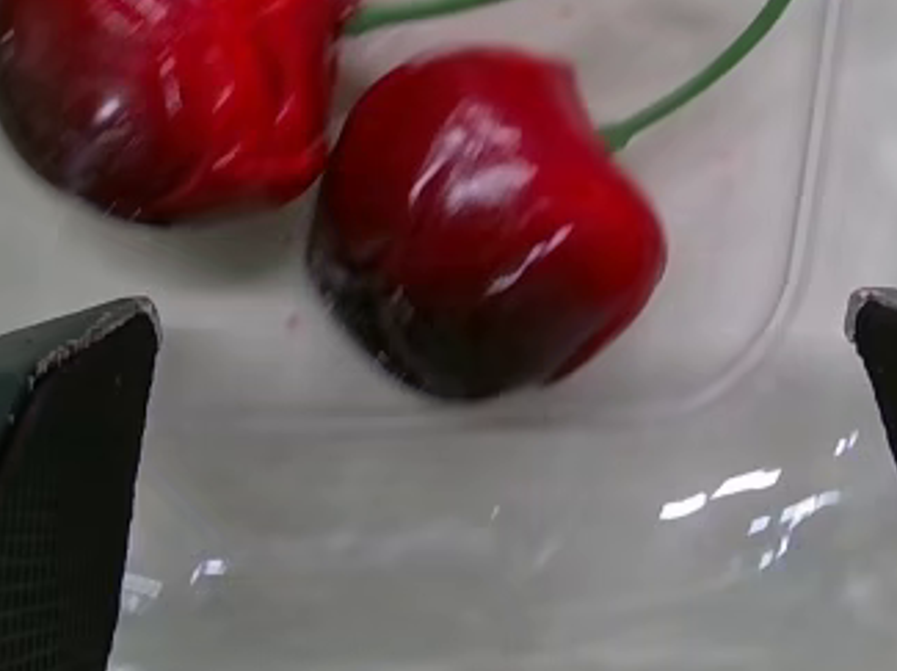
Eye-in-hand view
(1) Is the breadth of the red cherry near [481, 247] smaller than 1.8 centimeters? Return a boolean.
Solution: False
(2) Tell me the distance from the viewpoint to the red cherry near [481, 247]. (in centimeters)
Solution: Approx. 9.5 centimeters.
